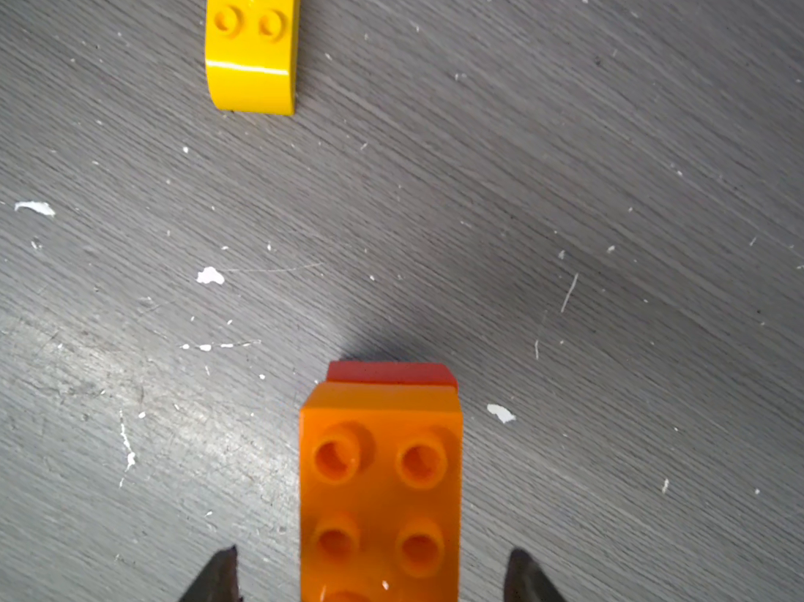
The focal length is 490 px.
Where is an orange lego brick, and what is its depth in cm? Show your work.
Pixel: (378, 433)
Endpoints: (301, 546), (458, 546)
Span in pixels = 458 - 301 = 157 px
Physical span ≈ 3.1 cm
Depth = focal length * physical span / span in pixels = 490 * 3.1 / 157 = 9.7 cm
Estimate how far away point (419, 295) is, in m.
0.207
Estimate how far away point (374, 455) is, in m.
0.096
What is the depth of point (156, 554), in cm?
21.3
